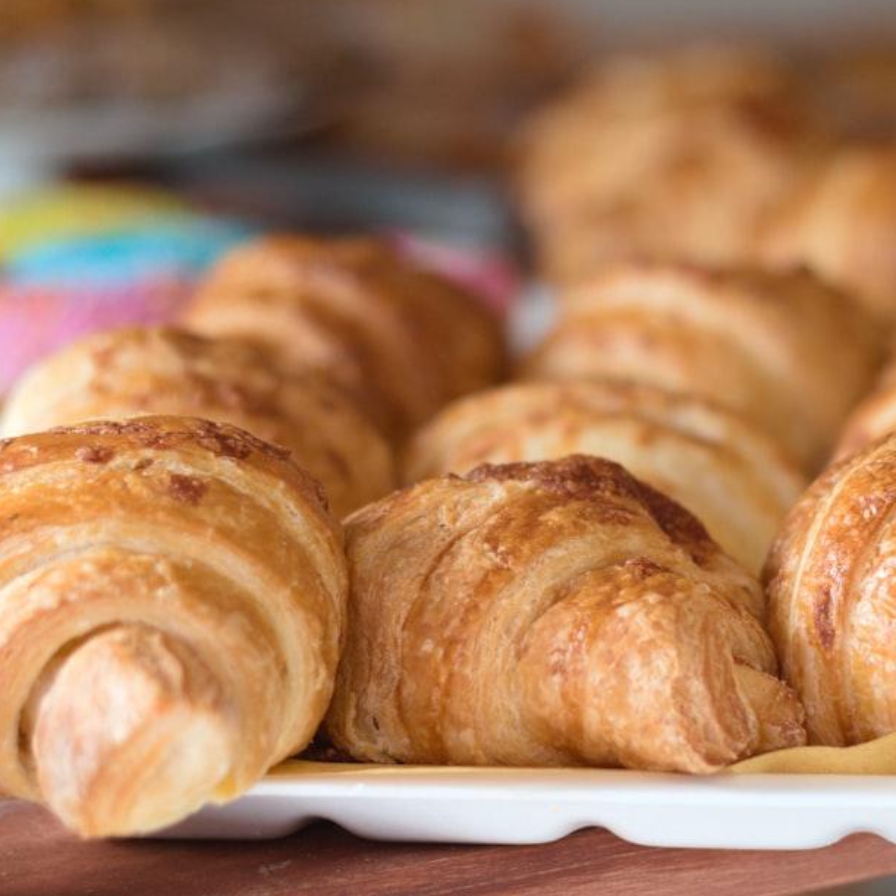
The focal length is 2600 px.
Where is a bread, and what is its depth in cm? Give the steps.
Location: (553, 628)
Edges: (355, 601), (773, 659)
Span in pixels = sqrt((773 - 355)**2 + (659 - 601)**2) = 422 px
Actual span ~ 7.9 cm
Depth = focal length * actual span / span in pixels = 2600 * 7.9 / 422 = 48.7 cm
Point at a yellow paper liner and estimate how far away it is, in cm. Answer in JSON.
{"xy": [794, 758], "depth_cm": 47.3}
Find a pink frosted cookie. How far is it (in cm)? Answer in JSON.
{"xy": [12, 332], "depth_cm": 78.4}
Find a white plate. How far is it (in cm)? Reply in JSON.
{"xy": [733, 810], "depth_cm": 46.4}
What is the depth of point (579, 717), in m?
0.48
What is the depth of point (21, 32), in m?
1.08
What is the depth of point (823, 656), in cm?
49.5
